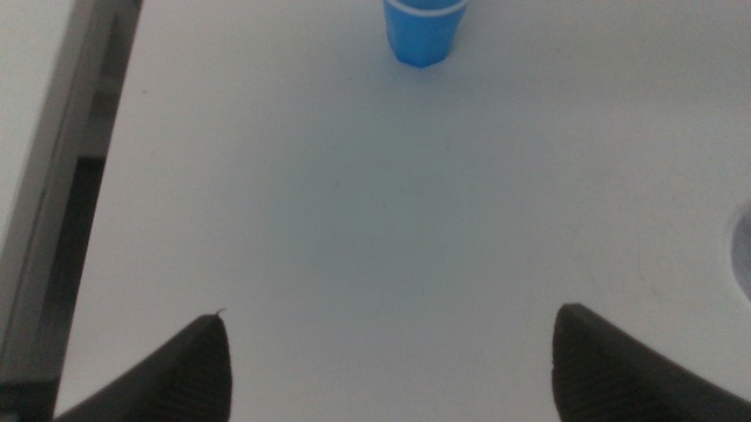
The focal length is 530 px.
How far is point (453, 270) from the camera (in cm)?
35.8
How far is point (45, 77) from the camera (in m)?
0.41
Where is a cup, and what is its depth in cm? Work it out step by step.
Location: (424, 28)
Edges: (387, 33), (454, 33)
Span in the image = 454 − 387 = 67 px
Physical span ≈ 4.7 cm
Depth = focal length × physical span / span in the image = 530 × 4.7 / 67 = 37.2 cm
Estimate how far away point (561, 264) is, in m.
0.36
